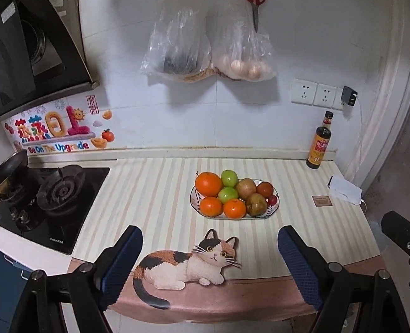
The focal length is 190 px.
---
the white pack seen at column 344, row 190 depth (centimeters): 59
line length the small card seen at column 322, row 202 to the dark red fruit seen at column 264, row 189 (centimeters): 24
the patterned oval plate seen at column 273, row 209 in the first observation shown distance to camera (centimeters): 55
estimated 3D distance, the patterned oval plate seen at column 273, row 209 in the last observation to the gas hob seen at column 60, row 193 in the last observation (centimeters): 79
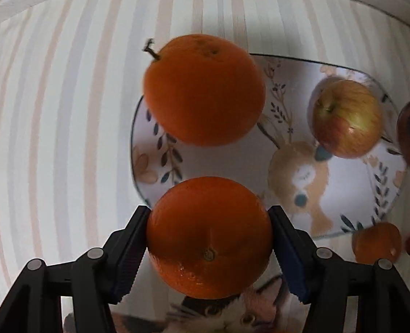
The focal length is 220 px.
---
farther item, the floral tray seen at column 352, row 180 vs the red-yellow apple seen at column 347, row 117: floral tray
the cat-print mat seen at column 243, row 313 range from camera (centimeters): 19
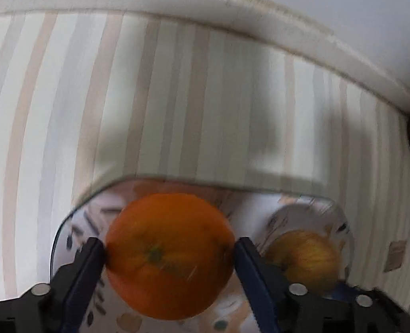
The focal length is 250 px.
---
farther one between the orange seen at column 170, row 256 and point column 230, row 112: point column 230, row 112
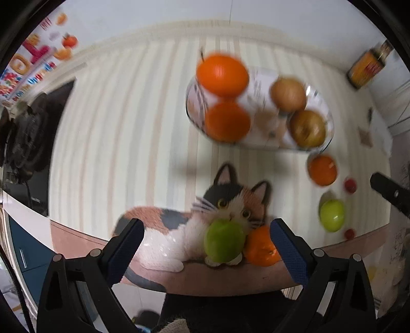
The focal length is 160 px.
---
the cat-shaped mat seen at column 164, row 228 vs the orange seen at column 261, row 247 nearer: orange
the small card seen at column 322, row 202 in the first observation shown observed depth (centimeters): 59
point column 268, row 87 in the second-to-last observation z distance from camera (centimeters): 22
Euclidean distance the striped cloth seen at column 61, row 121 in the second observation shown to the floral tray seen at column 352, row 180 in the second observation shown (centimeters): 30
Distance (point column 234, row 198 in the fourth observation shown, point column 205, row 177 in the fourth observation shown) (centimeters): 6
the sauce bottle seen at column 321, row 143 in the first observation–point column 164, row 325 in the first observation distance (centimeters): 126
